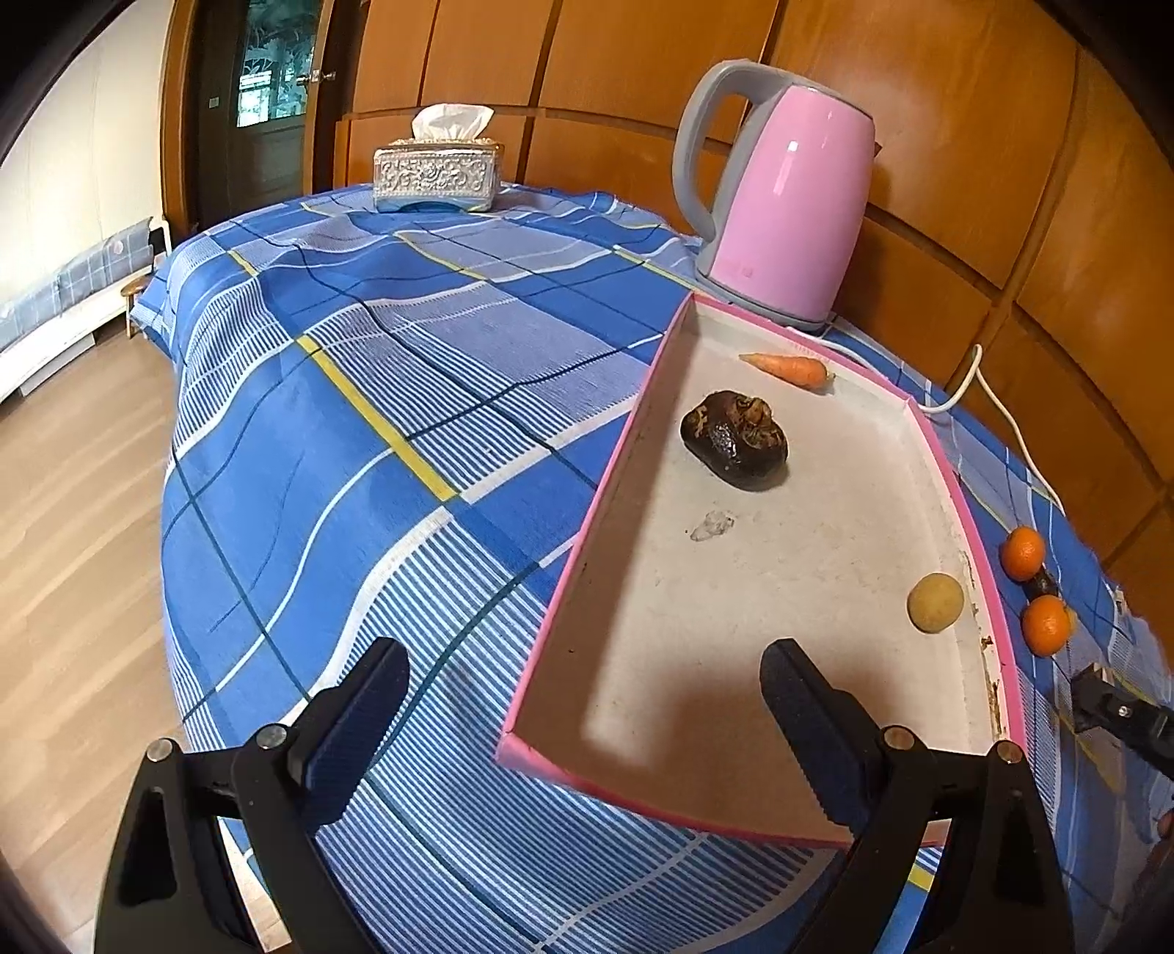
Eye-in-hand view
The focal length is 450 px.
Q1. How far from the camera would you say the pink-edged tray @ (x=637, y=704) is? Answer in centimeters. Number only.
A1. 11.9

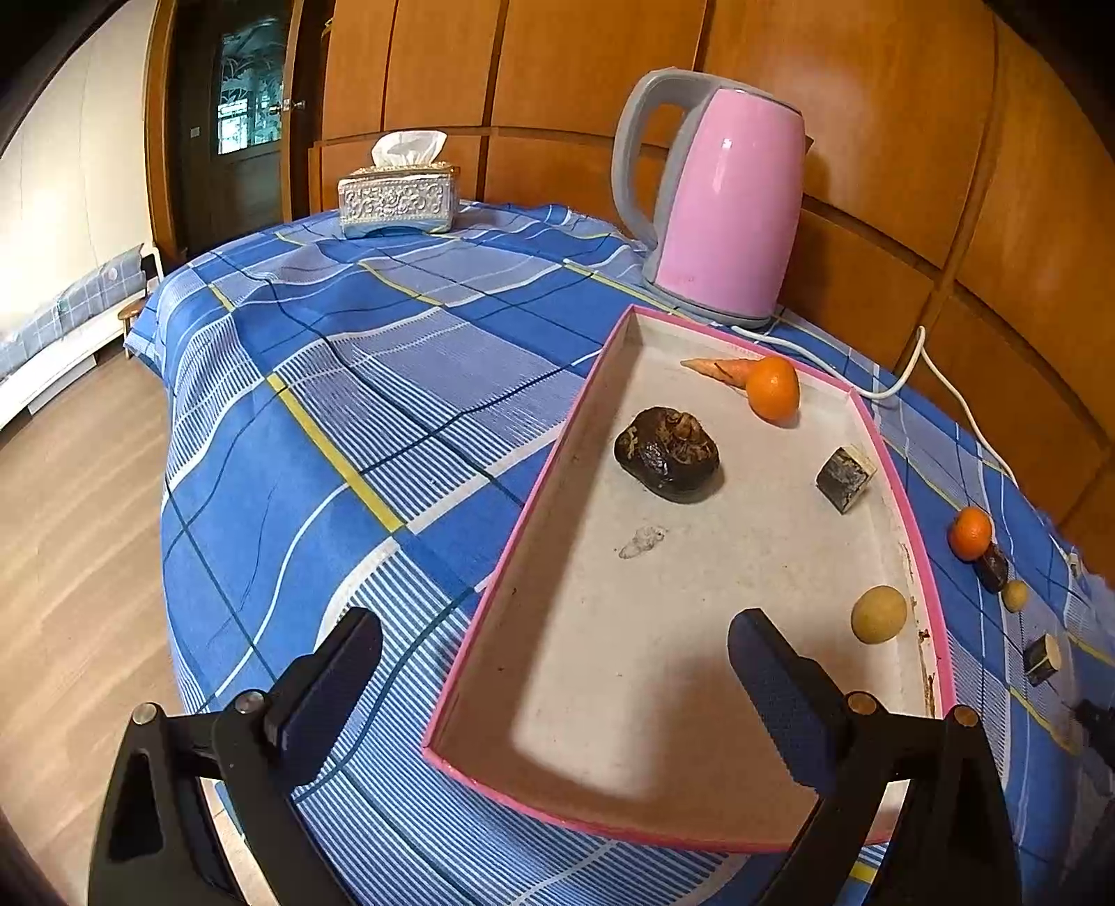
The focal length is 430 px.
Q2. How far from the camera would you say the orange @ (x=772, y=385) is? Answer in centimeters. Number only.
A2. 23.8

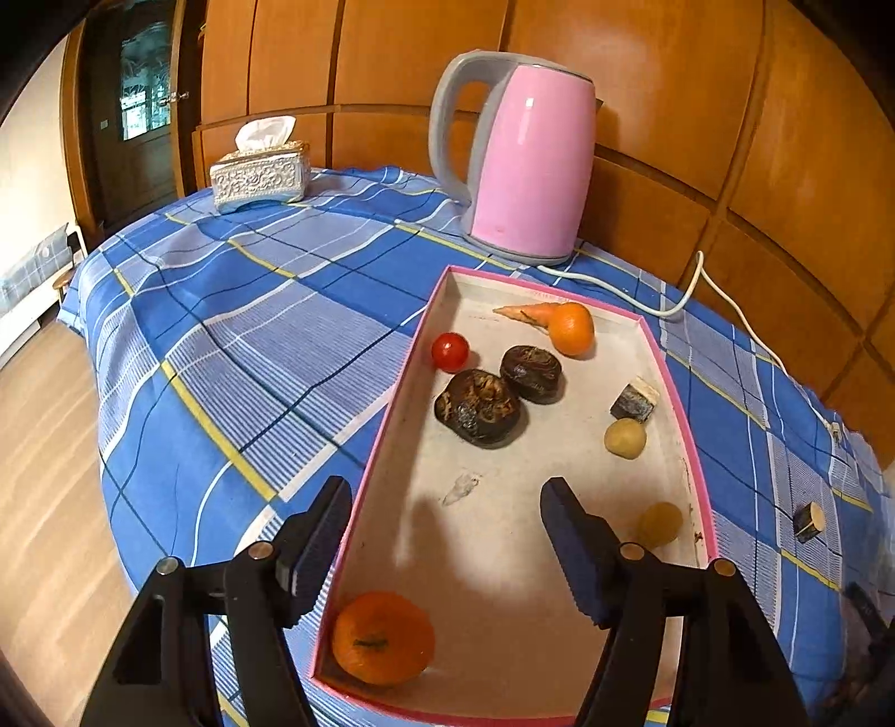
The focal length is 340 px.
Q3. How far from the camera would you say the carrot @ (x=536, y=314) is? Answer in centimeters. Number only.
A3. 27.7

